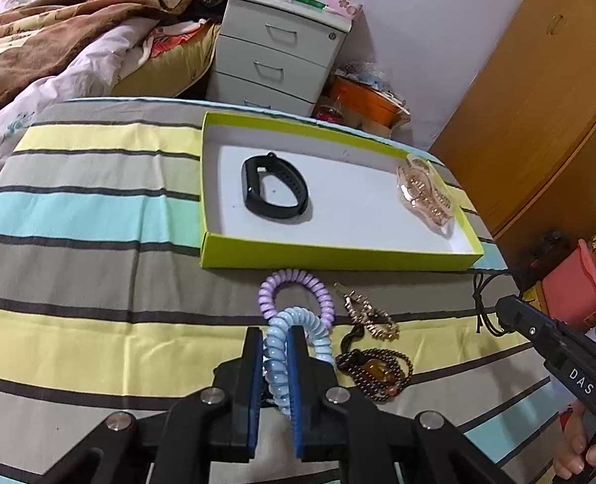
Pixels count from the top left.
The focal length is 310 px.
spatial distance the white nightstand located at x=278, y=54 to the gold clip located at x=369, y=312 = 91.7 cm
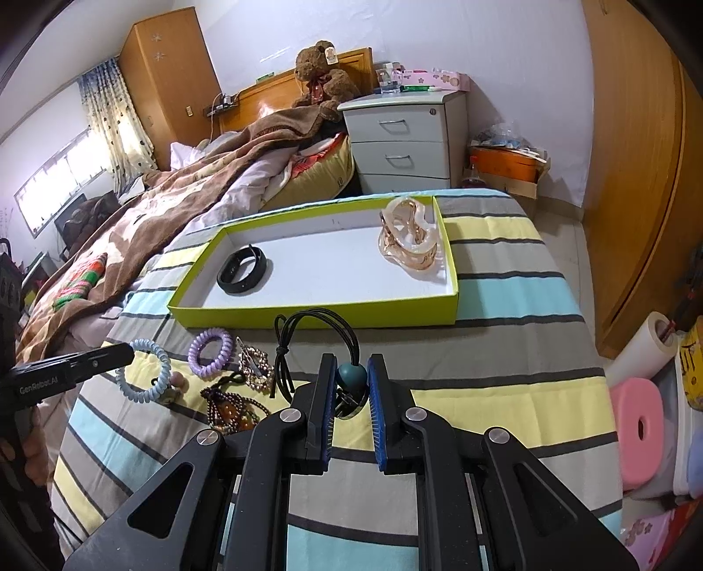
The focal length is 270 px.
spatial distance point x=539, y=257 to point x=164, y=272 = 51.9 cm
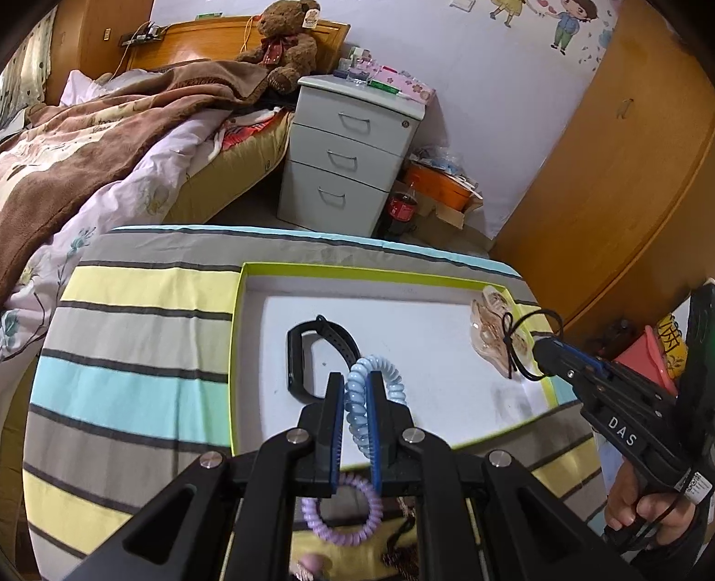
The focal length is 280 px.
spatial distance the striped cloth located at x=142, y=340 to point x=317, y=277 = 15.5 cm
